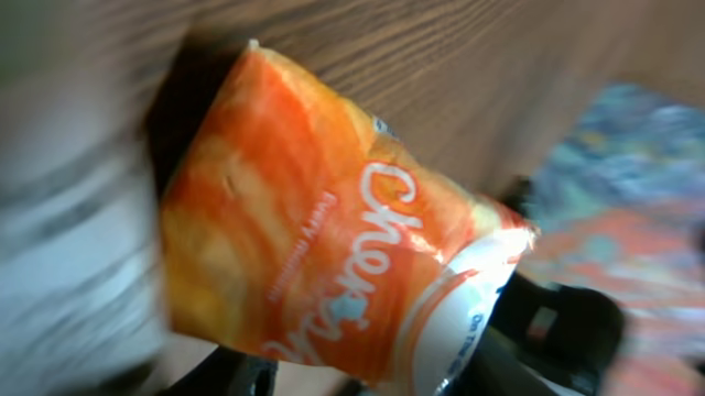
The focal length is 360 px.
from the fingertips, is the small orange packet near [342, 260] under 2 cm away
no
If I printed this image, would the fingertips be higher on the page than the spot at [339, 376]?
yes
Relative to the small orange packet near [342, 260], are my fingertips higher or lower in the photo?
lower
